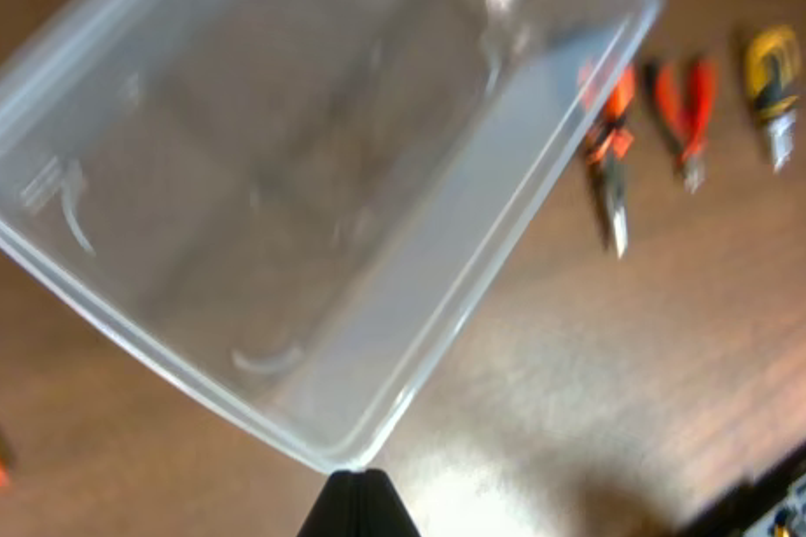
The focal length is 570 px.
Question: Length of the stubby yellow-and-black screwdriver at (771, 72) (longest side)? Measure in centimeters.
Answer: 11.4

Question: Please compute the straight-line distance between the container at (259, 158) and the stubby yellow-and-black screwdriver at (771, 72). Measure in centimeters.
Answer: 47.0

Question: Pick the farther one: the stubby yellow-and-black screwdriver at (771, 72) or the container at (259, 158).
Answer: stubby yellow-and-black screwdriver

